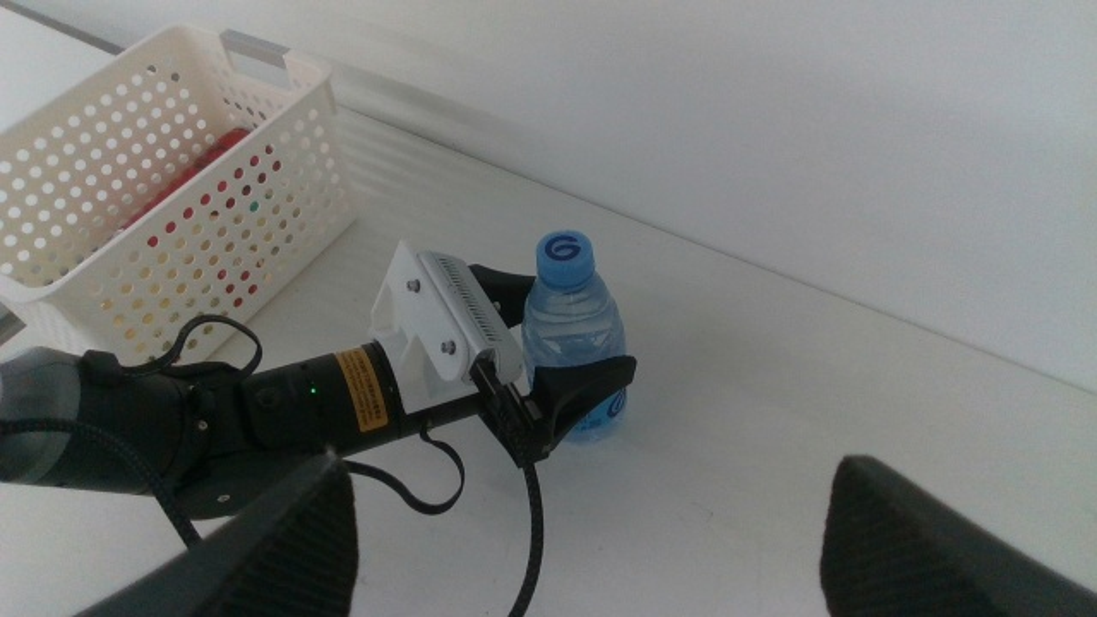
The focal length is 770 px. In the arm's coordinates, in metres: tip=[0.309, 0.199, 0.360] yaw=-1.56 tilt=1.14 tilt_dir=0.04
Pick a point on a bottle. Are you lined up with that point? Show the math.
Bottle: pixel (571, 326)
Going straight down, the gripper lands: below the image
Error right in the image ≈ -0.007 m
Error up in the image ≈ 0.243 m
Image right, in the arm's axes = (cos(yaw), sin(yaw)) = (cos(-1.56), sin(-1.56)) = (0.011, -1.000)
Image up, in the arm's axes = (-sin(yaw), cos(yaw)) = (1.000, 0.011)
Move = error right × image right + error up × image up = -0.007 × (0.011, -1.000) + 0.243 × (1.000, 0.011) = (0.243, 0.010) m
Target = tip + move = (0.309, 0.199) + (0.243, 0.010) = (0.552, 0.209) m
Length of the move = √(0.243² + 0.010²) = 0.243 m
Lined up (within 0.02 m)? 0.243 ≥ 0.02, so no
